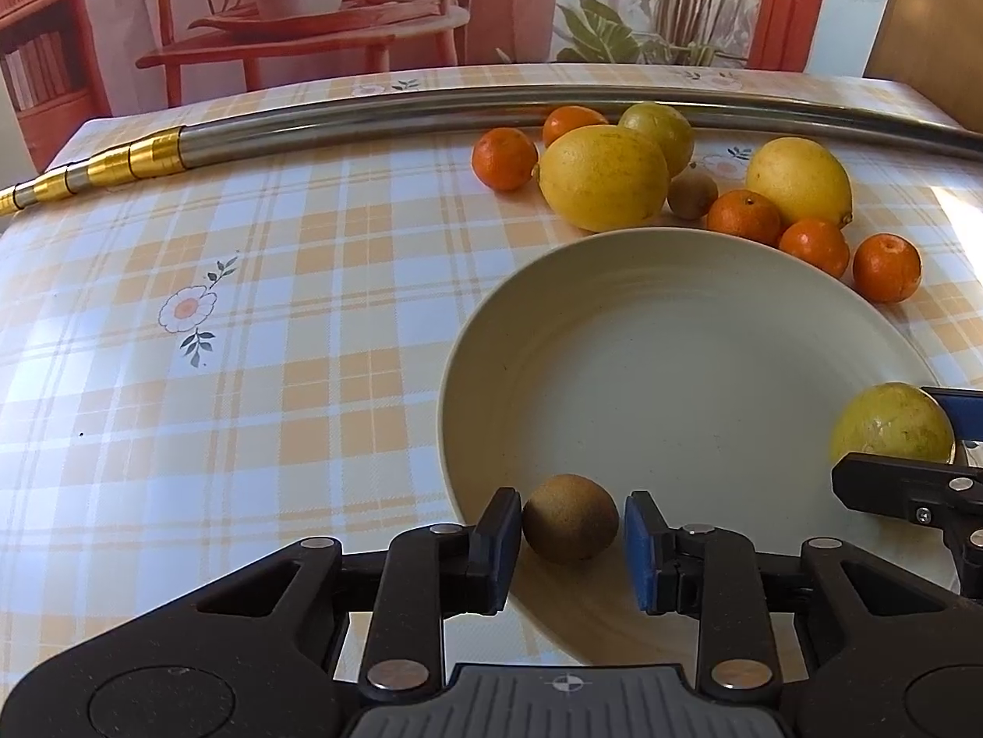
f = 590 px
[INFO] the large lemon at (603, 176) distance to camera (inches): 10
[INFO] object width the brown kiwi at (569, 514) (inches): 1
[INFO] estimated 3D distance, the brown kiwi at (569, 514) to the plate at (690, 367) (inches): 4
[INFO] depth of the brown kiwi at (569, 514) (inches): 6
